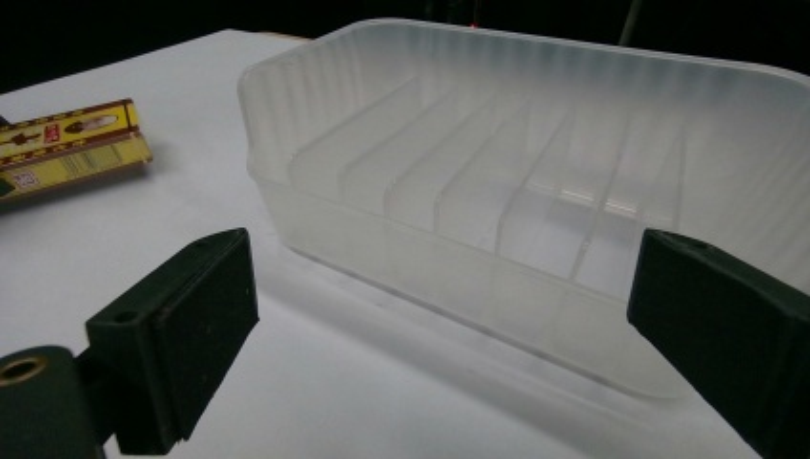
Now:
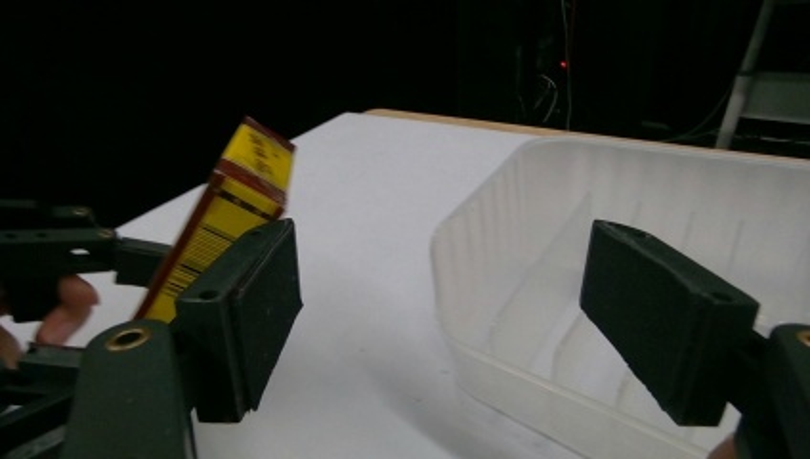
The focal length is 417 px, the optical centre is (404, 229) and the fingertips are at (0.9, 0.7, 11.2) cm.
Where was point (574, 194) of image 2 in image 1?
[406, 78]
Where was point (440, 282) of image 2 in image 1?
[253, 127]
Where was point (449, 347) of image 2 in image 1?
[263, 196]
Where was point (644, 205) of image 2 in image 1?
[465, 89]
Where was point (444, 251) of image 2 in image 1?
[257, 96]
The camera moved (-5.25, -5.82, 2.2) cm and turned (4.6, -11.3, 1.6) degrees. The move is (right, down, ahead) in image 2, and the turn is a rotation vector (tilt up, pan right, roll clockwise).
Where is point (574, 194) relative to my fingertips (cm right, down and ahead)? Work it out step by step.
In image 1: (406, 78)
Lens distortion: small
With the camera's turn undone = (406, 78) rotated by (-4.6, 11.3, -1.6) degrees = (485, 111)
Shift in x = 485 - 574 = -89 px
Pixels from centre = 485 - 404 = 81 px
Depth = (focal length * move right - pixels from centre * move ahead) / shift = (417 * (-5.25) - 81 * 2.2) / (-89) = (-2189.25 - 178.2) / (-89) = -2367.45 / (-89) = 26.6 cm
Right of the camera = (x - centre x) * depth / focal length = (574 - 404) * 26.6 / 417 = 10.8 cm
Down from the camera = (y - centre y) * depth / focal length = (194 - 229) * 26.6 / 417 = -2.2 cm
Offset = (right, down, depth) - fingertips = (10.8, -2.2, 26.6) - (0.9, 0.7, 11.2) = (9.9, -2.9, 15.4) cm
Between the fingers? no
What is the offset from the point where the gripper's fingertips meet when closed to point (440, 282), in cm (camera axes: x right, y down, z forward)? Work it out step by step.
In image 1: (253, 127)
Lens distortion: small
With the camera's turn undone = (253, 127) rotated by (-4.6, 11.3, -1.6) degrees = (340, 169)
Shift in y = 169 - 282 = -113 px
Pixels from centre = 169 - 229 = -60 px
Depth = (focal length * move down - pixels from centre * move ahead) / shift = (417 * (-5.82) - (-60) * 2.2) / (-113) = (-2426.94 - (-132)) / (-113) = -2294.94 / (-113) = 20.3 cm
Right of the camera = (x - centre x) * depth / focal length = (440 - 404) * 20.3 / 417 = 1.8 cm
Down from the camera = (y - centre y) * depth / focal length = (282 - 229) * 20.3 / 417 = 2.6 cm
Offset = (right, down, depth) - fingertips = (1.8, 2.6, 20.3) - (0.9, 0.7, 11.2) = (0.9, 1.9, 9.1) cm
Between the fingers? no
